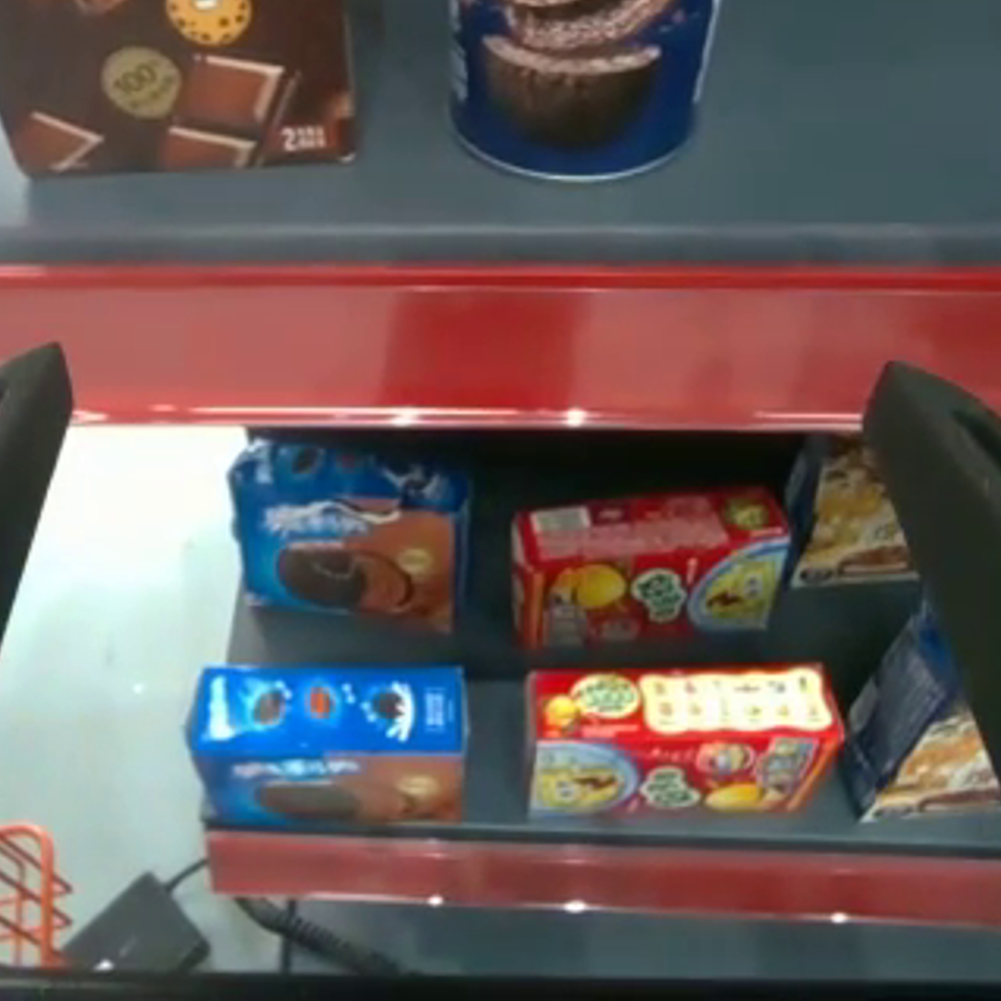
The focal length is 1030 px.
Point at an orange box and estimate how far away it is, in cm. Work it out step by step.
Pixel: (688, 738)
Edges: (535, 745), (842, 737)
Apparent size = sqrt((842 - 535)^2 + (745 - 737)^2) = 307 px
Real size ≈ 13.9 cm
Distance = focal length * real size / apparent size = 1030 * 13.9 / 307 = 46.6 cm
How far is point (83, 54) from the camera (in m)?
0.229
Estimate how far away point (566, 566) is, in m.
0.524
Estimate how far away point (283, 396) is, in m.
0.245
